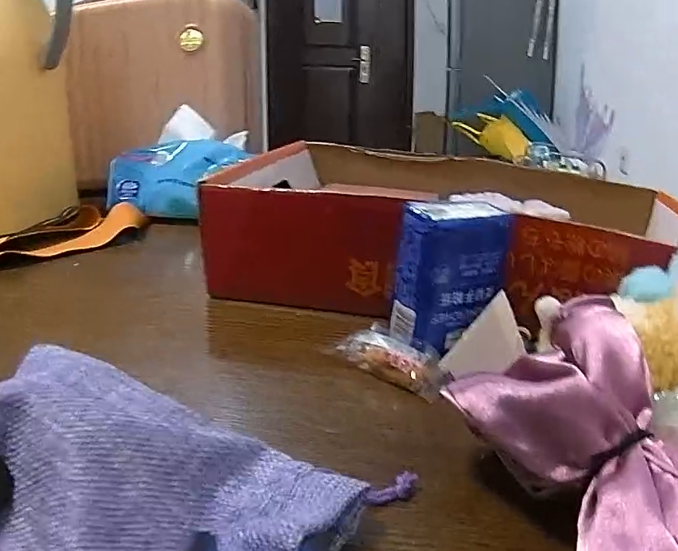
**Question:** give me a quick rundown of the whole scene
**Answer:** A brown wooden tabletop holds an open red cardboard box with a blue carton standing in front of it and a small clear-wrapped item beside that. A purple fabric pouch is at the lower left, a shiny pink cloth tied with a black band is at the lower right, and a blue pack of tissues or wipes sits at the back left. Behind the table there's a dark door and a pinkish suitcase-like object.

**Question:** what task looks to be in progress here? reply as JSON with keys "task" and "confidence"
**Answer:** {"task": "unclear, possibly sorting or packing tabletop items into the open box", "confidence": "low"}

**Question:** closer one? the surface at [282, 176] / the surface at [247, 14]
**Answer:** The surface at [282, 176]

**Question:** Does the camera see the red box at pixel [298, 247] from a shorter distance than the blue carton at pixel [451, 277]?
**Answer:** No

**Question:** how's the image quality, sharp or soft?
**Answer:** a bit soft, fine detail smeared

**Question:** Would you say the point at pixel [391, 358] lies more than 10 cm from where the camera is?
**Answer:** Yes

